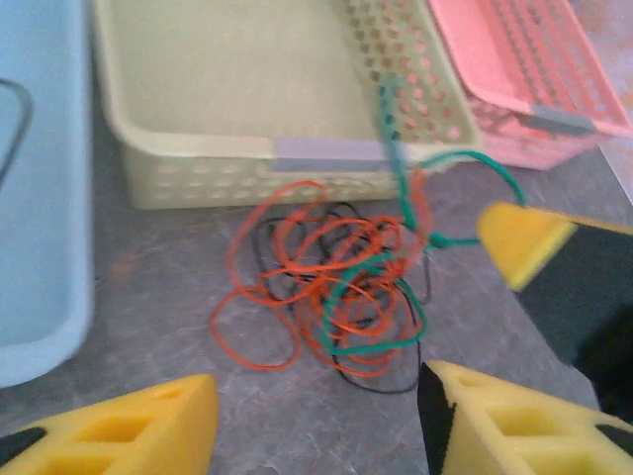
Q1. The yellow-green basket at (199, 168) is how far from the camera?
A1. In camera coordinates, the yellow-green basket at (199, 168) has a depth of 18.7 centimeters.

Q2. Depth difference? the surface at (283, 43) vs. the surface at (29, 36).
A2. The camera's distance to the surface at (283, 43) is greater than its distance to the surface at (29, 36) by 8.8 centimeters.

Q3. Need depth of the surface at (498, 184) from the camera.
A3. The z-distance from the camera to the surface at (498, 184) is 37.1 centimeters.

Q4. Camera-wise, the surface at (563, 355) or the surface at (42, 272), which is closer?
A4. Comparing how far the surface at (563, 355) and the surface at (42, 272) are from the camera, the nearer is the surface at (563, 355).

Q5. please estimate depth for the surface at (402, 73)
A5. Seen from the camera, the surface at (402, 73) lies at a depth of 29.4 centimeters.

